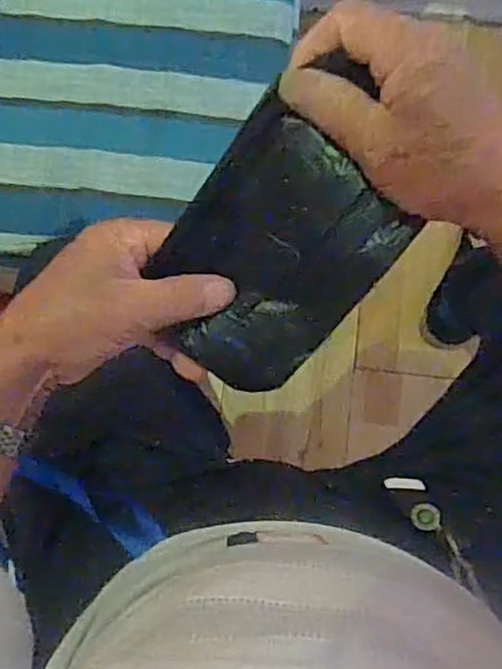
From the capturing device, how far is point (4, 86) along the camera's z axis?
0.707 meters

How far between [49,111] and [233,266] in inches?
16.90

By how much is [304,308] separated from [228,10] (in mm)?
490

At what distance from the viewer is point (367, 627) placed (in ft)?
1.022

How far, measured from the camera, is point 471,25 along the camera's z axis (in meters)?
1.163

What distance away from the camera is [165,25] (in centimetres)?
75.6

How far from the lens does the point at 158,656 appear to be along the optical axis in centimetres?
28.7

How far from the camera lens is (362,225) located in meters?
0.380

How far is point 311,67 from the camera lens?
35.3 centimetres

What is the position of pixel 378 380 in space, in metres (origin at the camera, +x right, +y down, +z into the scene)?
(0.186, 0.073, 1.073)

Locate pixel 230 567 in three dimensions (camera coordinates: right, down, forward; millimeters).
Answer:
(-13, 122, 353)

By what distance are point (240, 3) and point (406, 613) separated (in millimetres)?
655

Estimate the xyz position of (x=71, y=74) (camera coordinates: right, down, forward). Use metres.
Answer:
(-0.194, -0.273, 0.716)

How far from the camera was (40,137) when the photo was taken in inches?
28.40

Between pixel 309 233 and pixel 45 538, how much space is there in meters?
0.314

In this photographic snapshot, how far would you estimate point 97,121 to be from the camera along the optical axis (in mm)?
728
